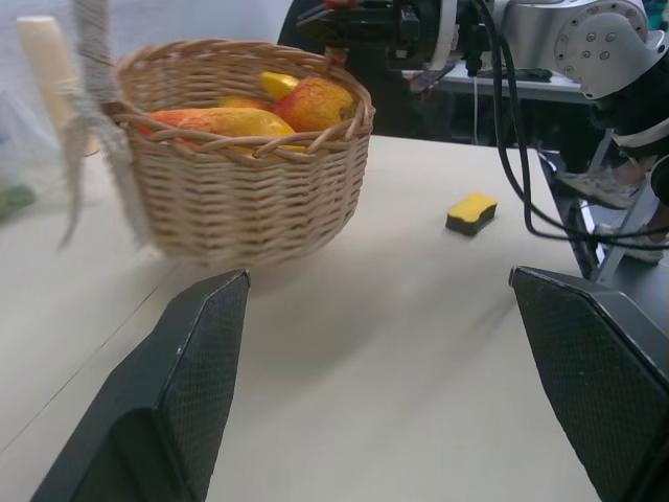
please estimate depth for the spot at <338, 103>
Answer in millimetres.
317
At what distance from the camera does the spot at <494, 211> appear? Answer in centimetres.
51.6
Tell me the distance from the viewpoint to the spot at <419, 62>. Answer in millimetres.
302
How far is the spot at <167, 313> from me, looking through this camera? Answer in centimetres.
7.3
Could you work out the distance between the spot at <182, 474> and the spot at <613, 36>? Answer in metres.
0.360
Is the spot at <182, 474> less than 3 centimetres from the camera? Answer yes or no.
no
